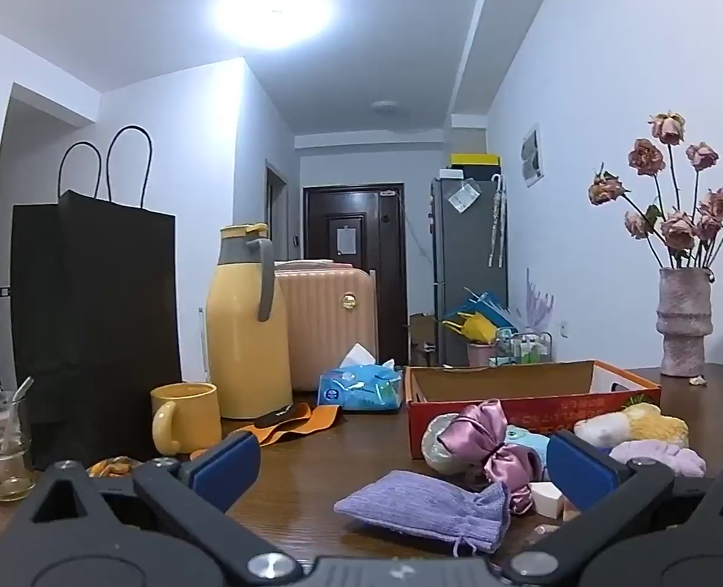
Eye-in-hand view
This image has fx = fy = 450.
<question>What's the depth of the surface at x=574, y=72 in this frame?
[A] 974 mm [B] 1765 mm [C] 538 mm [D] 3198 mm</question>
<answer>B</answer>
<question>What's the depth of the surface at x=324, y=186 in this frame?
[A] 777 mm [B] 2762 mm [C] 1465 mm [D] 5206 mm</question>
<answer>D</answer>
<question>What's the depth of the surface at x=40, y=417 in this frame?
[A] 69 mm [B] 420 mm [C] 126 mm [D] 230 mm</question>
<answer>B</answer>
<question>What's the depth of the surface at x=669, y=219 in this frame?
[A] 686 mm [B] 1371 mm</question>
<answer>A</answer>
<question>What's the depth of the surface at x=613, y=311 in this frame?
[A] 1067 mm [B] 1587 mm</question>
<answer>B</answer>
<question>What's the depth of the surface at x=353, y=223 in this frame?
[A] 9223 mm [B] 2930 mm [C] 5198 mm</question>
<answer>C</answer>
